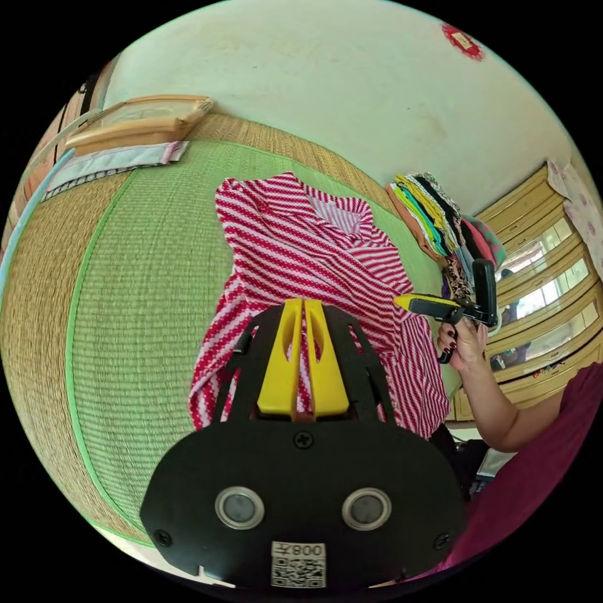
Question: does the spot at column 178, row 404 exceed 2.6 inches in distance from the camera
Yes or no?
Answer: yes

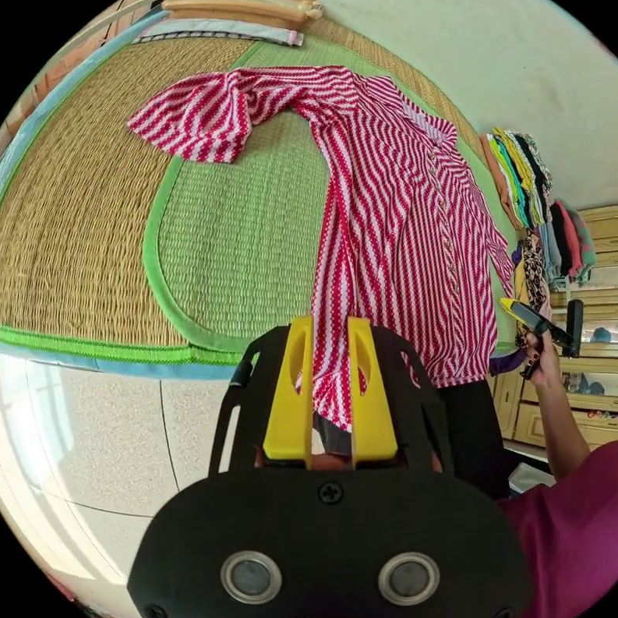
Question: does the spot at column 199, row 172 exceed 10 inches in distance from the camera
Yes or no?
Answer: no

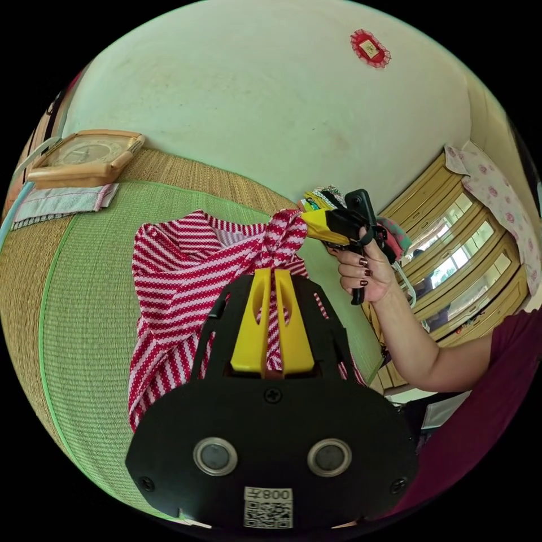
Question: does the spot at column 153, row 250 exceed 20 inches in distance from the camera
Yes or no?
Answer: no

